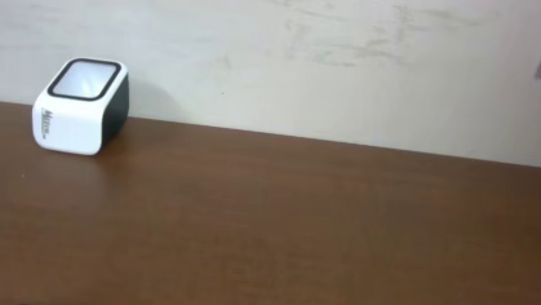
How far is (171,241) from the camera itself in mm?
387

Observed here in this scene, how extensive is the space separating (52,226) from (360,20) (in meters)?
0.456

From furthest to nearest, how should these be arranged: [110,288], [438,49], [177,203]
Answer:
[438,49], [177,203], [110,288]

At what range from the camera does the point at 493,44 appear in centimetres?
59.0

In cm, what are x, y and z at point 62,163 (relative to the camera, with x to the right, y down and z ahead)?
(-25.2, 1.3, 49.2)

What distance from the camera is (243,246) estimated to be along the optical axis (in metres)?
0.396

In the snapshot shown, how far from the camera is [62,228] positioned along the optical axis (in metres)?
0.382

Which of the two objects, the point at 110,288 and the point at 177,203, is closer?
the point at 110,288

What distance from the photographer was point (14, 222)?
1.249 feet

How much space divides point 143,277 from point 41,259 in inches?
3.59

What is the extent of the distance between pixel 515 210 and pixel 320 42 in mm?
329

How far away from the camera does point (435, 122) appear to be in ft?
2.089

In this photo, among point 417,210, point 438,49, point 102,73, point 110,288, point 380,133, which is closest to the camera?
point 110,288

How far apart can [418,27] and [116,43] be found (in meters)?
0.421

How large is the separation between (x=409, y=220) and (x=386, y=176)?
3.94 inches

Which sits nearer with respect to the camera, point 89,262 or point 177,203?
point 89,262

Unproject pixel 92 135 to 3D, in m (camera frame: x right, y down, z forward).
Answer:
(-0.218, -0.021, 0.499)

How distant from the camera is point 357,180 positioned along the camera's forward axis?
54.6 centimetres

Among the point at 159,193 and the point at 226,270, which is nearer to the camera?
the point at 226,270

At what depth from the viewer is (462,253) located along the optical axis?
1.422 ft

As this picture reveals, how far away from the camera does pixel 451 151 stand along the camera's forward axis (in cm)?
65.5

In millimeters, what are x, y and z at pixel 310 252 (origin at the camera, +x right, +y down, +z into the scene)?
(38, 96, 400)

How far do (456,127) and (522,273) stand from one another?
0.887 ft
